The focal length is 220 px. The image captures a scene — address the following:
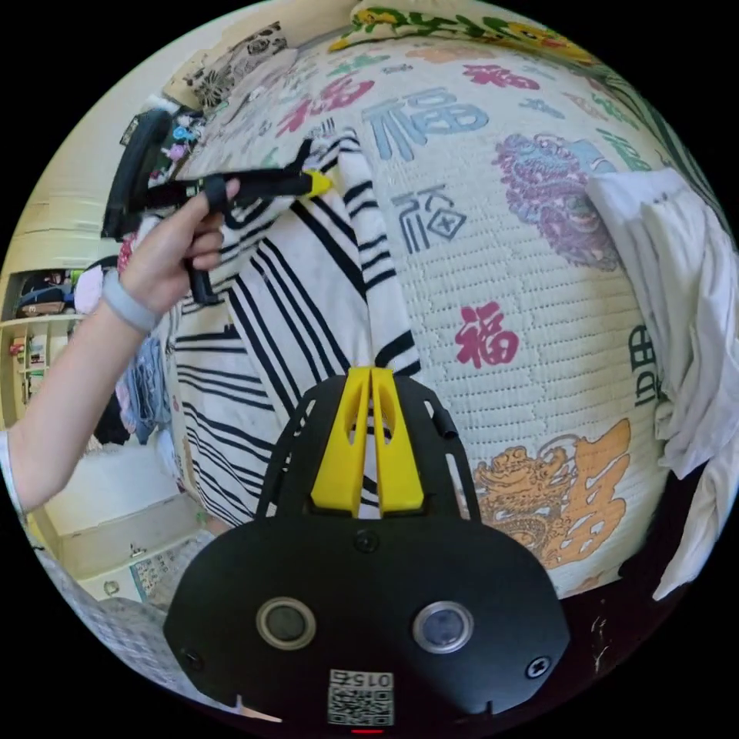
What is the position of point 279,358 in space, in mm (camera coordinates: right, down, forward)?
(-95, -18, 220)

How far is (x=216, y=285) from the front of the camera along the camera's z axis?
280 mm

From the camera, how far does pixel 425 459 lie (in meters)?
0.07

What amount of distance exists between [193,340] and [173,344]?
0.526 feet

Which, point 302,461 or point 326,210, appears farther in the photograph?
point 326,210

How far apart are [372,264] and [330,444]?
14.8 cm

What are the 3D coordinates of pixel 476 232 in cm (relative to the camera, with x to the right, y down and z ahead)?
(8.0, -10.5, 12.9)

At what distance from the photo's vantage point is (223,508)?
0.32 m

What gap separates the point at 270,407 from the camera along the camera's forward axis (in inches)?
9.13

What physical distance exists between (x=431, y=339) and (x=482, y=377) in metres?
0.04

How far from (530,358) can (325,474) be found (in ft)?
0.47

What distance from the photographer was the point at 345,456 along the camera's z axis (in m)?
0.07

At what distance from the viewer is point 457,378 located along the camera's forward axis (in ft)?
0.48

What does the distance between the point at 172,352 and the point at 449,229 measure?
61.0 cm

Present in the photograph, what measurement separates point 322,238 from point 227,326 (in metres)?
0.19

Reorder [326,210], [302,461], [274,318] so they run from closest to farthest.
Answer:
[302,461]
[326,210]
[274,318]

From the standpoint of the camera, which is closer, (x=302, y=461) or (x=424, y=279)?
(x=302, y=461)

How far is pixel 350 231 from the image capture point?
0.17 metres

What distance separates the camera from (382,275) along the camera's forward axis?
16.4 centimetres

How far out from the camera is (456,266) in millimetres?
139

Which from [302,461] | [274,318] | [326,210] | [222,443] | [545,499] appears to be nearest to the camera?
[302,461]

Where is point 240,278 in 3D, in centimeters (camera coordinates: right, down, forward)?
(-17.2, -13.0, 24.7)
